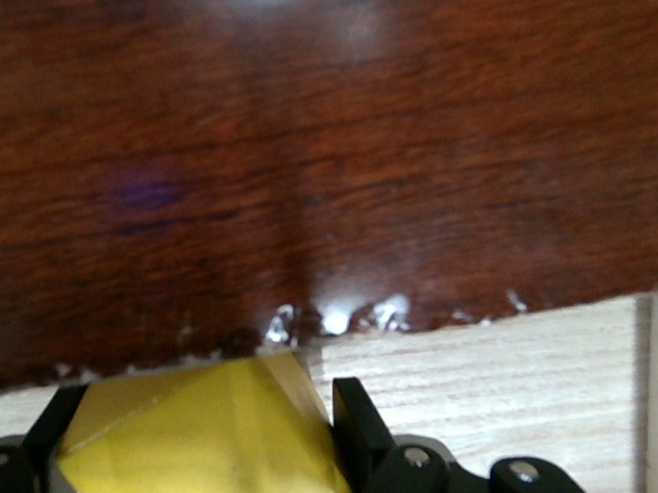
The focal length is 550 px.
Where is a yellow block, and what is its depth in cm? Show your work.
Location: (217, 448)
Edge pixels: (62, 442), (330, 442)
Size in pixels = 330 - 62 = 268 px
Actual size ~ 6.1 cm
Distance from the camera = focal length * actual size / size in pixels = 550 * 6.1 / 268 = 12.5 cm
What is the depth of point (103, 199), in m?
0.072
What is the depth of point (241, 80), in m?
0.072
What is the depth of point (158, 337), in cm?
7.4
